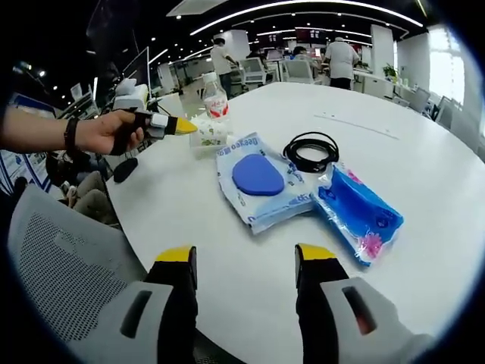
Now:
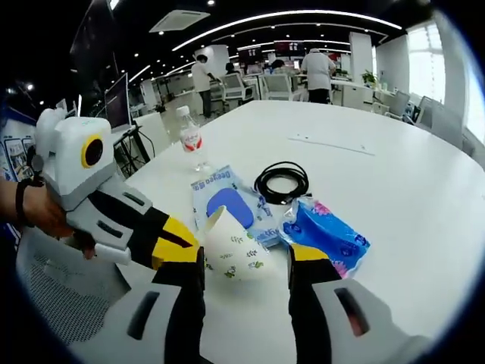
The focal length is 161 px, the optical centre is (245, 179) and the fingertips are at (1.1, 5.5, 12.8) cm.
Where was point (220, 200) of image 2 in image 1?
[247, 165]
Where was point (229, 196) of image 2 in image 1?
[256, 161]
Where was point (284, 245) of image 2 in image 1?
[318, 210]
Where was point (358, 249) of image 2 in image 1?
[396, 219]
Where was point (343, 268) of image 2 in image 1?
[379, 241]
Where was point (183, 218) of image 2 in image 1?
[206, 181]
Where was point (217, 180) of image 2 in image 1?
[243, 146]
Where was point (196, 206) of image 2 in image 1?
[221, 170]
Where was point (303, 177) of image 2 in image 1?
[333, 149]
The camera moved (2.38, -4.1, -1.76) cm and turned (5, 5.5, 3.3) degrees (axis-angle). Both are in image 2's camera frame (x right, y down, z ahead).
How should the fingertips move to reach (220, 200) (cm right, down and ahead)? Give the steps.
Same point in image 1: (247, 165)
Lens distortion: small
Corrected for the turn = (247, 165) rotated by (-5, -5.5, -3.3) degrees = (231, 179)
Disparity in y = 179 - 200 = -21 px
Pixels from centre = 179 - 179 = 0 px
Depth = (focal length * move down - pixels from centre * move ahead) / disparity = (161 * (-4.1) - 0 * (-1.76)) / (-21) = (-660.1 - 0) / (-21) = -660.1 / (-21) = 31.4 cm
Right of the camera = (x - centre x) * depth / focal length = (220 - 245) * 31.4 / 161 = -4.9 cm
Down from the camera = (y - centre y) * depth / focal length = (200 - 179) * 31.4 / 161 = 4.1 cm
Offset = (right, down, depth) - fingertips = (-4.9, 4.1, 31.4) - (1.1, 5.5, 12.8) = (-6.0, -1.4, 18.6) cm
Would closing now pinch that exact spot? no
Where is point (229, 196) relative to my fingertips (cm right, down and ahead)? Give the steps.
Same point in image 1: (256, 161)
Lens distortion: small
Corrected for the turn = (256, 161) rotated by (-5, -5.5, -3.3) degrees = (240, 175)
Disparity in y = 175 - 196 = -21 px
Pixels from centre = 175 - 179 = -4 px
Depth = (focal length * move down - pixels from centre * move ahead) / disparity = (161 * (-4.1) - (-4) * (-1.76)) / (-21) = (-660.1 - 7.04) / (-21) = -667.14 / (-21) = 31.8 cm
Right of the camera = (x - centre x) * depth / focal length = (229 - 245) * 31.8 / 161 = -3.2 cm
Down from the camera = (y - centre y) * depth / focal length = (196 - 179) * 31.8 / 161 = 3.4 cm
Offset = (right, down, depth) - fingertips = (-3.2, 3.4, 31.8) - (1.1, 5.5, 12.8) = (-4.3, -2.1, 19.0) cm
Would closing now pinch that exact spot? no
